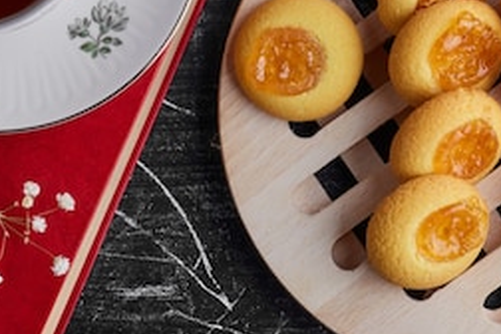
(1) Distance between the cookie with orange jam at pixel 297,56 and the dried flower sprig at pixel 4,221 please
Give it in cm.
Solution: 12.8
